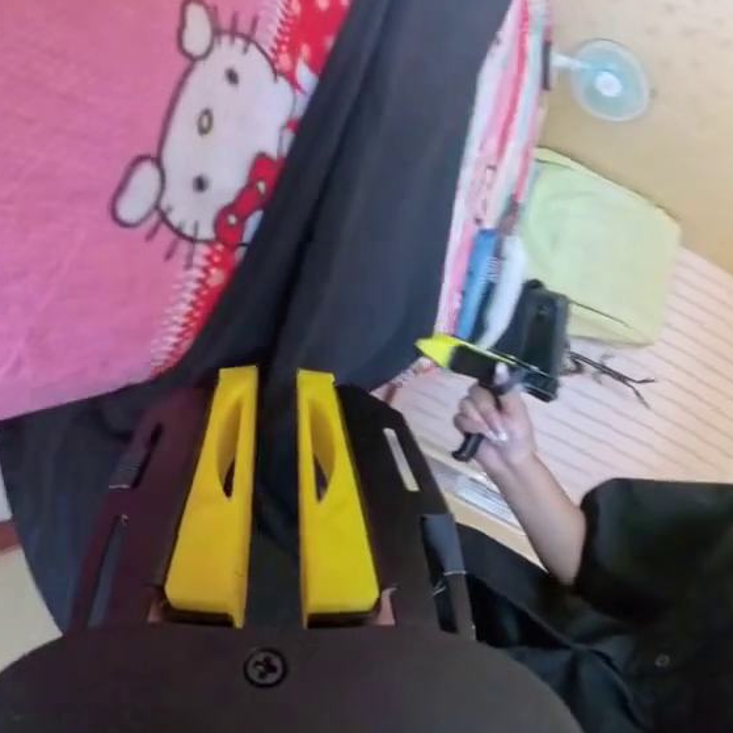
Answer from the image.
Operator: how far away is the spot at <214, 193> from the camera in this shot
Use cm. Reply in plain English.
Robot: Estimated at 13 centimeters.
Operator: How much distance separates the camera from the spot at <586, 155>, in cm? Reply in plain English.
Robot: Estimated at 185 centimeters.
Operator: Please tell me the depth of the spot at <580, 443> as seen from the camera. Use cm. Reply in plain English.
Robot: It's about 235 centimeters away.
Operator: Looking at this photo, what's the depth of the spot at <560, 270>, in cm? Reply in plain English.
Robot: Somewhere near 202 centimeters.
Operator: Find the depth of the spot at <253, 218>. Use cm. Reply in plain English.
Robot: It's about 15 centimeters away.
